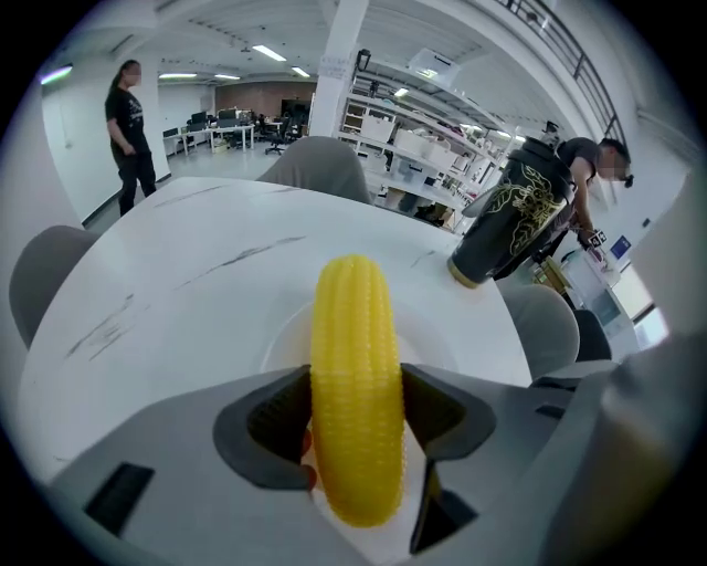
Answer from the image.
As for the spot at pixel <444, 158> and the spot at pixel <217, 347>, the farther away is the spot at pixel <444, 158>.
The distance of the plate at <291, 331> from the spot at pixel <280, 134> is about 5713 millimeters.
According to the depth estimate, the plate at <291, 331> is 120 millimeters from the camera.
